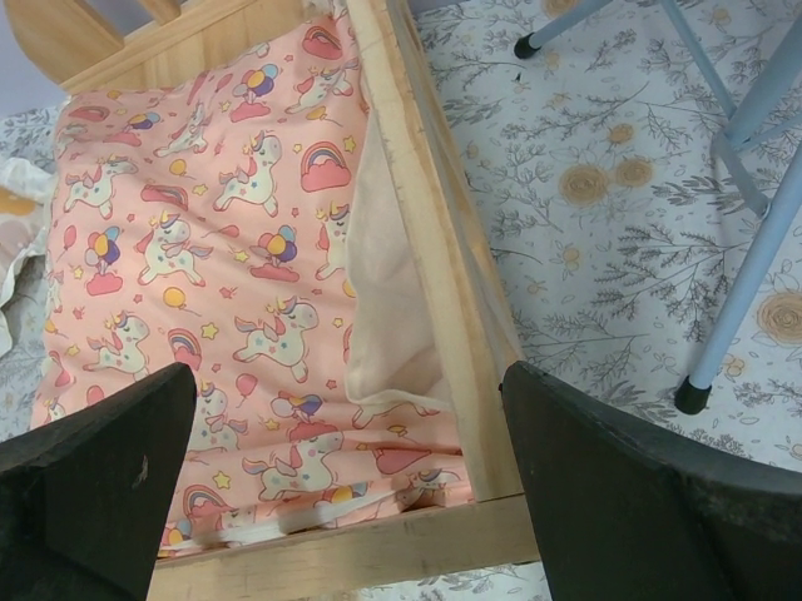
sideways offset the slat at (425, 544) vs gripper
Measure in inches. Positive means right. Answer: 0.9
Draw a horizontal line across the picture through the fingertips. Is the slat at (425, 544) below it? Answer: yes
